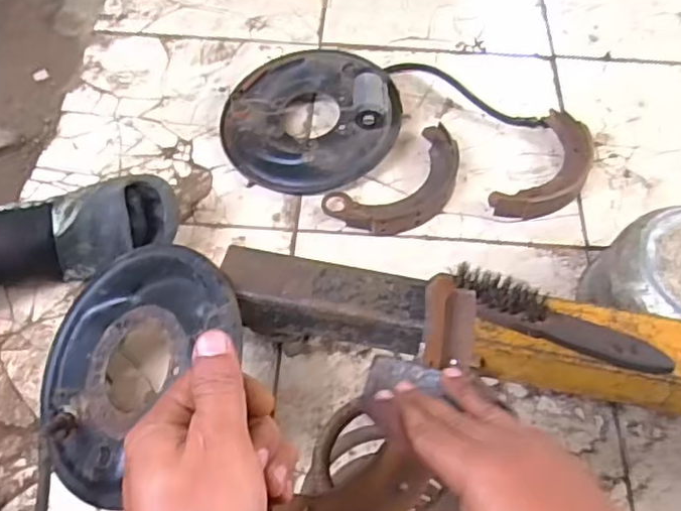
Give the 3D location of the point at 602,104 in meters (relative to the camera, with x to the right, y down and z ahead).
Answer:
(0.421, -0.242, 1.060)

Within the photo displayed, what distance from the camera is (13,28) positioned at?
115.1 centimetres

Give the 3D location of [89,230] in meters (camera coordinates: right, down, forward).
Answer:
(-0.306, -0.031, 0.802)

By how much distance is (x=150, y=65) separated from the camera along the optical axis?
1104 mm

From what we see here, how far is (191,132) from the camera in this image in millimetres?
1019

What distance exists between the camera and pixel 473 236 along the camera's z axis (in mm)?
915

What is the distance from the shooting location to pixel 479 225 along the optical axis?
926 millimetres

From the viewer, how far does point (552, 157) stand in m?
0.989

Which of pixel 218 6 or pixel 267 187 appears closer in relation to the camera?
pixel 267 187

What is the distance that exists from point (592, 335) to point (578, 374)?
0.042 meters

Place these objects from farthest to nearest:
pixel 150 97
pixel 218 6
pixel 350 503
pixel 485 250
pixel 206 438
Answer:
pixel 218 6, pixel 150 97, pixel 485 250, pixel 350 503, pixel 206 438

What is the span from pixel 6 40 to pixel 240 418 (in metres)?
1.084

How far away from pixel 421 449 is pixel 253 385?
9.8cm

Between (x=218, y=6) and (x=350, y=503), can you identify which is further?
(x=218, y=6)

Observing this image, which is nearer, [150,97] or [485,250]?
[485,250]

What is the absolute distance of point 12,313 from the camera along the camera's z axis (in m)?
0.849

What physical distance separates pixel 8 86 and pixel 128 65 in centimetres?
19.0

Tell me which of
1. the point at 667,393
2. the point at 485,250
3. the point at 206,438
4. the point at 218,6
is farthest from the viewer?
the point at 218,6

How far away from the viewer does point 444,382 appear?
0.406 meters

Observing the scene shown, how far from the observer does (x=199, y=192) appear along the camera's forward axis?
95.9 cm

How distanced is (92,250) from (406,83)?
0.566 m

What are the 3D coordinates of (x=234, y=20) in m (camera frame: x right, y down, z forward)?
(-0.187, -0.414, 1.165)

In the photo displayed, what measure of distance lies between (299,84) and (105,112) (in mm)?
312
